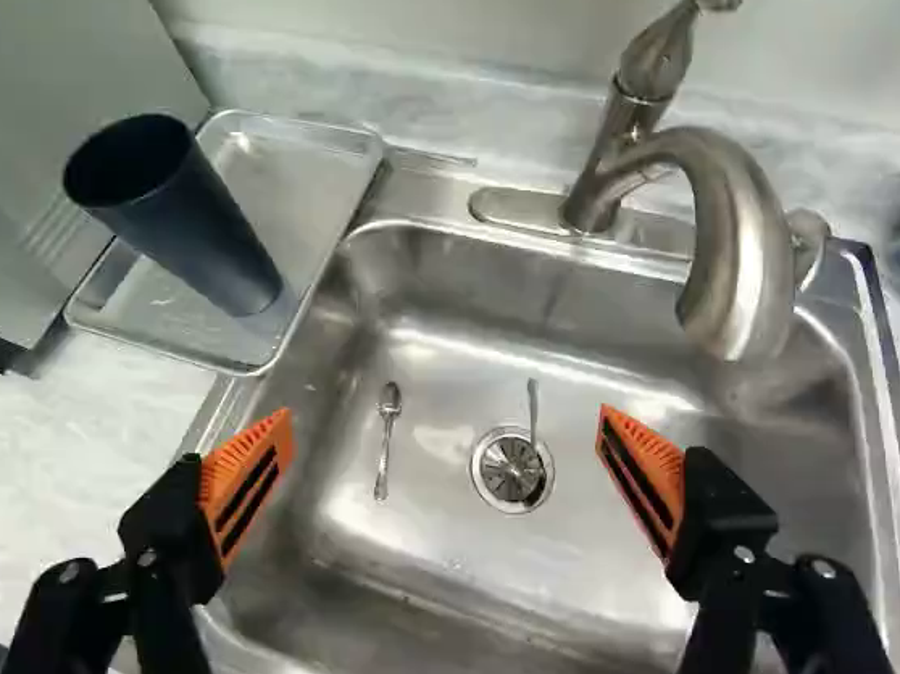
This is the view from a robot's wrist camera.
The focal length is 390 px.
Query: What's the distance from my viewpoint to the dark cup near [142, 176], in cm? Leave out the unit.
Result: 29.9
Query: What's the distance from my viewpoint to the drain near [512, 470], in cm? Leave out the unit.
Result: 53.8
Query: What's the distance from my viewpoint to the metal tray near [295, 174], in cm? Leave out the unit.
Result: 47.8
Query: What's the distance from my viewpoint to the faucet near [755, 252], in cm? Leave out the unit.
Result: 18.1
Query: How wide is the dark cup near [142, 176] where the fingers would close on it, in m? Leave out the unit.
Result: 0.081
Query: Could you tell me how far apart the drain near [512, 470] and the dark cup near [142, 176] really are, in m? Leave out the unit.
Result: 0.517
